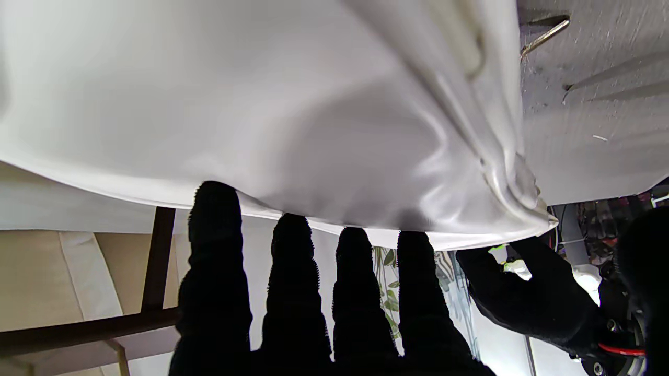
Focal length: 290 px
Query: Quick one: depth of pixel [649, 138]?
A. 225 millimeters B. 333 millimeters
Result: B. 333 millimeters
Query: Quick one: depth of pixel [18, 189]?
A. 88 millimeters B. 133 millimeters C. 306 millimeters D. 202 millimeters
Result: C. 306 millimeters
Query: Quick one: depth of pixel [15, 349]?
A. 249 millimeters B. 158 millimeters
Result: B. 158 millimeters
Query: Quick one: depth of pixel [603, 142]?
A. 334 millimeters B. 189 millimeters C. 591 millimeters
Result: A. 334 millimeters
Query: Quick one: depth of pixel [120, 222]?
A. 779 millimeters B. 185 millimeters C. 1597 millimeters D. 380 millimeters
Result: D. 380 millimeters
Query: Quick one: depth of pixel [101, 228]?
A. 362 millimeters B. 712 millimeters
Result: A. 362 millimeters
